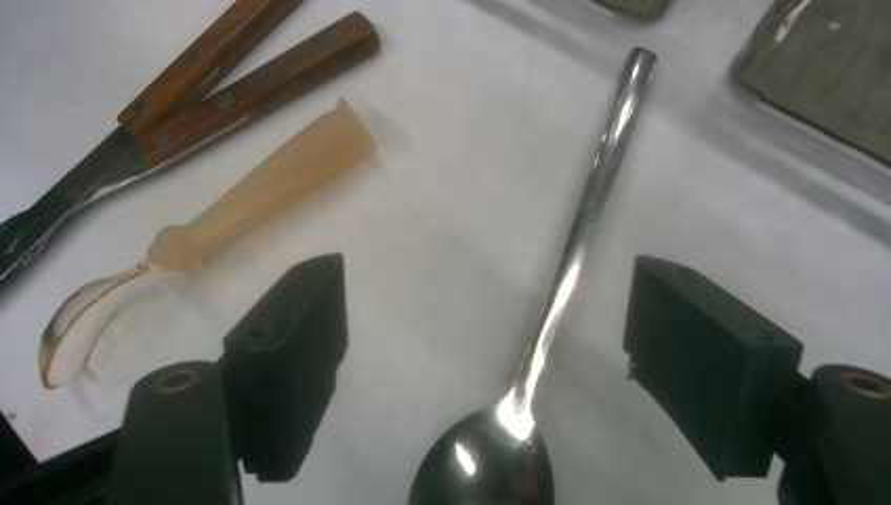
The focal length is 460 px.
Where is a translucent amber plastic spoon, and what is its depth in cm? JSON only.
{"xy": [333, 142], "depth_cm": 15.0}
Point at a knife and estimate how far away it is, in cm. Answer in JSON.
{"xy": [171, 120], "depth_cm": 16.8}
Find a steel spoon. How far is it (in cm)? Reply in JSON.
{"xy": [486, 463], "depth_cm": 11.9}
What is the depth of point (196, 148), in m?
0.175
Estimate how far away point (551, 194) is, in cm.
15.3
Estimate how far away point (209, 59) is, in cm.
17.5
